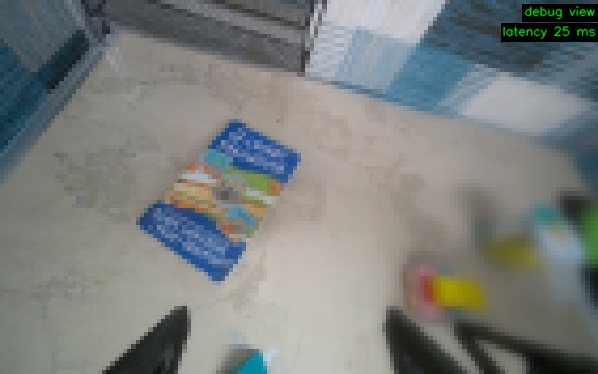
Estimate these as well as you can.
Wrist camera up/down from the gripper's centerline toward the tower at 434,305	Down
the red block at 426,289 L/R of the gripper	Right
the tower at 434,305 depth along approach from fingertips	11.5 cm
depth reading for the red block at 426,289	28.0 cm
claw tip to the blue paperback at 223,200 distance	20.6 cm
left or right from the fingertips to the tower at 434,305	Right
